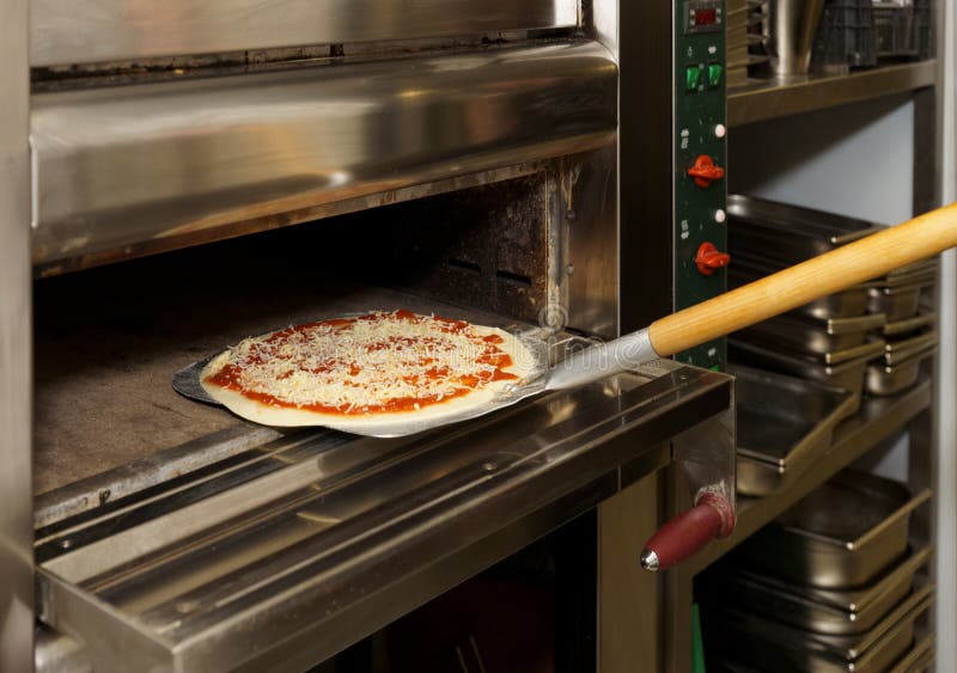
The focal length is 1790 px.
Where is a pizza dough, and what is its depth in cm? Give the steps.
Position in the image: (367, 371)
Endpoints: (200, 380), (535, 361)
Span in pixels = sqrt((535 - 200)^2 + (380 - 361)^2) = 336 px
Actual span: about 32.7 cm
Distance = focal length * actual span / span in pixels = 1790 * 32.7 / 336 = 174.2 cm
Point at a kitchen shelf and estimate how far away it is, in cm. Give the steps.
Position in the image: (835, 460)
Endpoints: (689, 568), (928, 381)
Span in pixels = sqrt((928 - 689)^2 + (568 - 381)^2) = 303 px
Actual span: about 39.6 cm
Distance = focal length * actual span / span in pixels = 1790 * 39.6 / 303 = 233.9 cm
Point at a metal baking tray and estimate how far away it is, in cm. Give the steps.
Position in the image: (811, 599)
Endpoints: (699, 597), (909, 592)
Span in pixels = sqrt((909 - 699)^2 + (597 - 592)^2) = 210 px
Actual span: about 27.9 cm
Distance = focal length * actual span / span in pixels = 1790 * 27.9 / 210 = 237.8 cm
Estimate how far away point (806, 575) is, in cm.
237.5
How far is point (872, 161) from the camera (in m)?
2.56
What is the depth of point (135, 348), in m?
1.84
